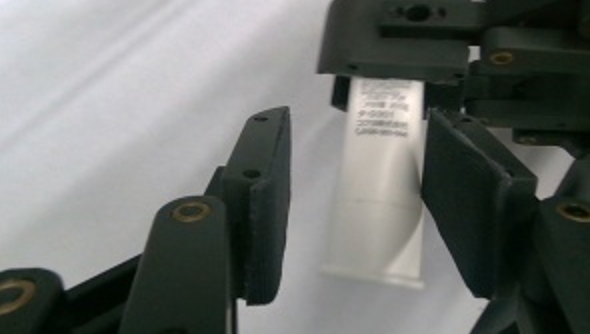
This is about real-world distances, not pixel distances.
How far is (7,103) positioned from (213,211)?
0.389 ft

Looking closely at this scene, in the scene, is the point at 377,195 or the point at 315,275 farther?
the point at 315,275

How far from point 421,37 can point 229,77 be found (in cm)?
9.3

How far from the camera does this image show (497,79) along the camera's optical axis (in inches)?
5.05

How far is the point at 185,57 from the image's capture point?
0.169m

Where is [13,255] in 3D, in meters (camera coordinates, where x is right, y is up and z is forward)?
(-0.089, -0.028, 0.146)

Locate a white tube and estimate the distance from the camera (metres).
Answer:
(375,201), 0.097 metres

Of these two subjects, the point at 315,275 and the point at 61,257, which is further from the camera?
the point at 315,275

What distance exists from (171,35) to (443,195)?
0.124 metres

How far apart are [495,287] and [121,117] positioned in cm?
13.5

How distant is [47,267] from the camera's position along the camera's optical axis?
14.8cm

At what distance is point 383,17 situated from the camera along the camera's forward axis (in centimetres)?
9.8

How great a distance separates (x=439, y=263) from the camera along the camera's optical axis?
7.29 inches

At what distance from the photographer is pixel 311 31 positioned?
0.605 ft

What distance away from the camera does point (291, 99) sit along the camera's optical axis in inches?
6.99

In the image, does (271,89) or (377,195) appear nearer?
(377,195)

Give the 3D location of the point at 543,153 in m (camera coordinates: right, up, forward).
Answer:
(0.124, 0.007, 0.207)

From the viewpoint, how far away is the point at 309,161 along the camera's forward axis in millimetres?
176
